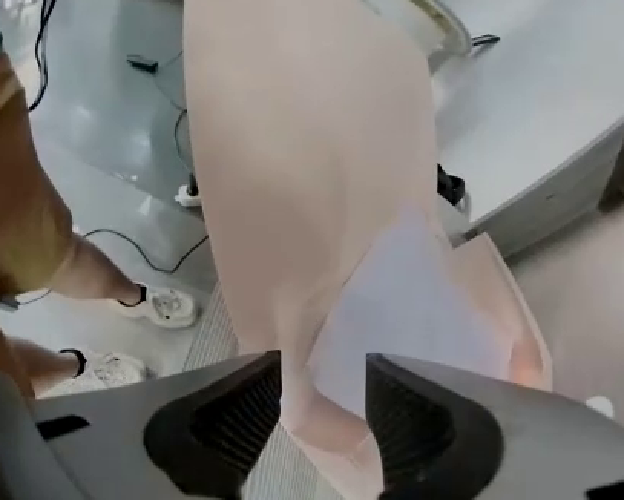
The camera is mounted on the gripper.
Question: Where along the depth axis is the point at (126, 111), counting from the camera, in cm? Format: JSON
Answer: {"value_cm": 58.6}

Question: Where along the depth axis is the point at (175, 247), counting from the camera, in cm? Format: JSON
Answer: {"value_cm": 67.2}

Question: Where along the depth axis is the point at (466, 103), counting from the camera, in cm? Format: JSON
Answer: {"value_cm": 66.0}

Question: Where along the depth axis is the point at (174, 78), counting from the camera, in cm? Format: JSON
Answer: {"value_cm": 62.6}

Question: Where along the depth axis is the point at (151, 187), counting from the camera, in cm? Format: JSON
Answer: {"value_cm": 64.5}

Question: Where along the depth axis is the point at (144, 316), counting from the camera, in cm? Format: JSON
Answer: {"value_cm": 59.3}

